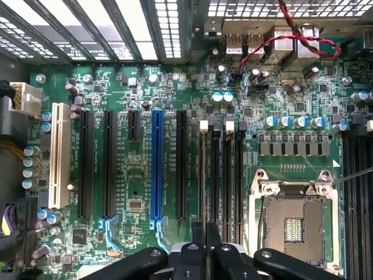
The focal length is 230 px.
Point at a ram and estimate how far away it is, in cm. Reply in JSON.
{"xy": [203, 174], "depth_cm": 19.6}
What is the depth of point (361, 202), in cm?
19.4
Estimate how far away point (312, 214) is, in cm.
19.5
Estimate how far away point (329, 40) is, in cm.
17.9
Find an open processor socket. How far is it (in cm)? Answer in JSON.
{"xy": [295, 225], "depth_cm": 19.4}
